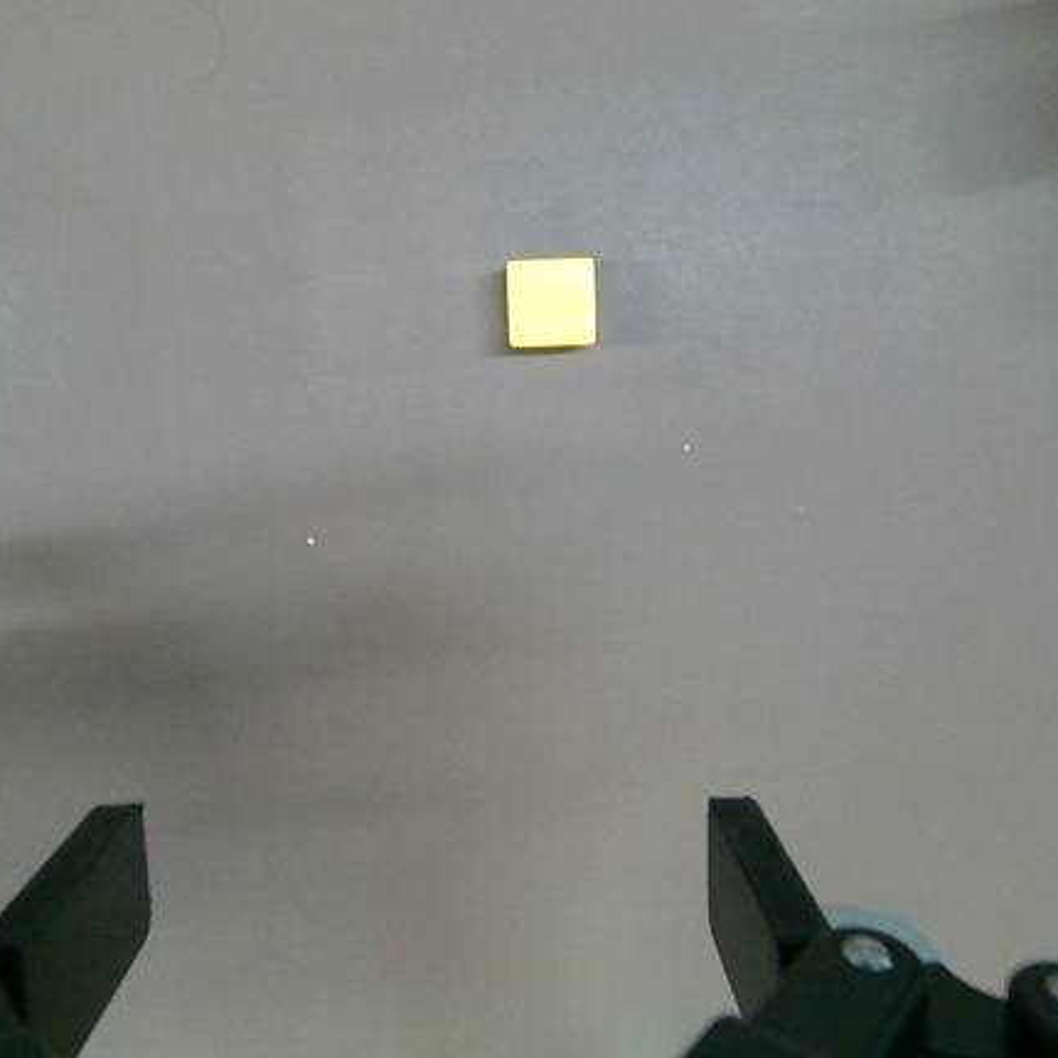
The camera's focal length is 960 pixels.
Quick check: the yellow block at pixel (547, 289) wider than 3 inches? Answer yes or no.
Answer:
no
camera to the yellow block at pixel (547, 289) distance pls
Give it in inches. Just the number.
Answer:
21.4
